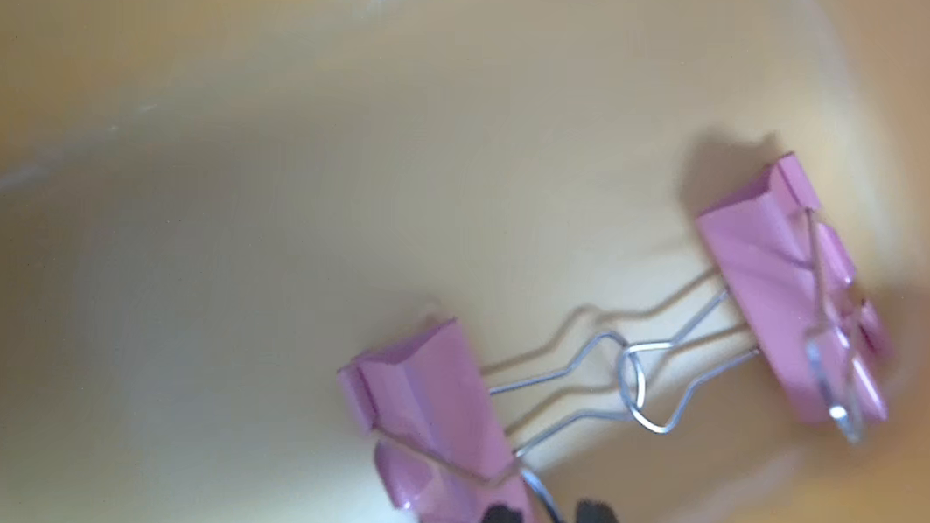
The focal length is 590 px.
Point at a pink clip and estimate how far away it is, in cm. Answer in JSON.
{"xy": [786, 264], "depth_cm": 13.6}
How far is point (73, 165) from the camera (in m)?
0.13
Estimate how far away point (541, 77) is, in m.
0.14
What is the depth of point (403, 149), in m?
0.14
